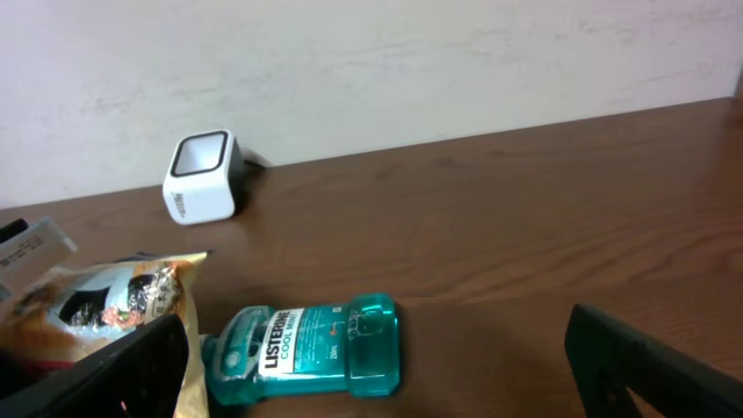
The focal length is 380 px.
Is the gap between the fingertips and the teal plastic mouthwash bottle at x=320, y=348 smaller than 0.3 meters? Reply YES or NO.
YES
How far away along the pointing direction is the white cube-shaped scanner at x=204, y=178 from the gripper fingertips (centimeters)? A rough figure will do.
37 centimeters
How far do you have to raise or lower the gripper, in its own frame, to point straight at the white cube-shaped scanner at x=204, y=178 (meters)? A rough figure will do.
0.09 meters down
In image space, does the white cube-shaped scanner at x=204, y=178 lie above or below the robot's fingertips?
above
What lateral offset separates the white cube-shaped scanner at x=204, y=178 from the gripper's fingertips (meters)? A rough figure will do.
0.21 meters to the left
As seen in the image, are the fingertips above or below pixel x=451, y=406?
above
